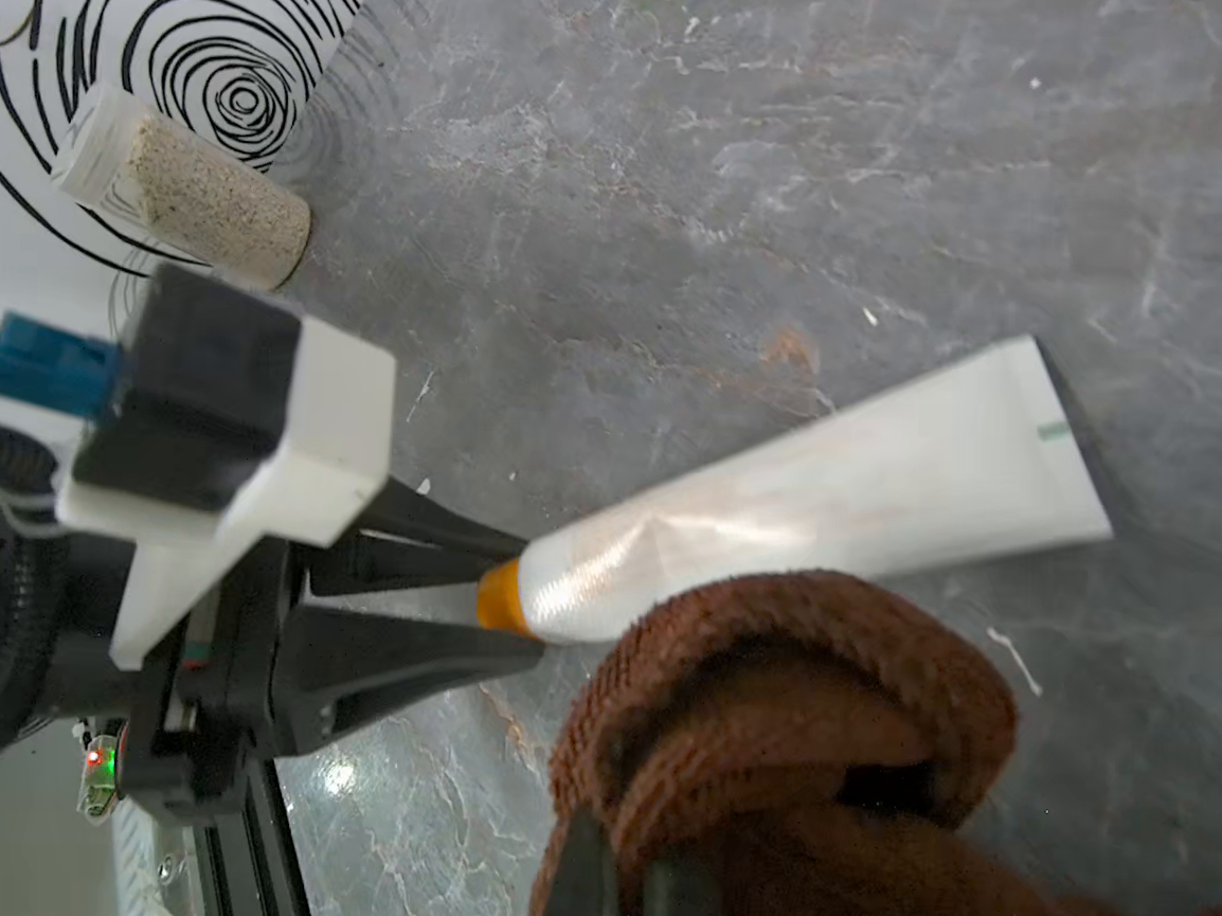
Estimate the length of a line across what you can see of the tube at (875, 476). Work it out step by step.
Real size ≈ 14.9 cm
Edge pixels: (526, 549), (1072, 436)
Size in pixels = √((1072 − 526)² + (549 − 436)²) = 558 px
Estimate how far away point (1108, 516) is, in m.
0.157
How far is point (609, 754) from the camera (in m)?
0.089
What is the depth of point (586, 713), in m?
0.093
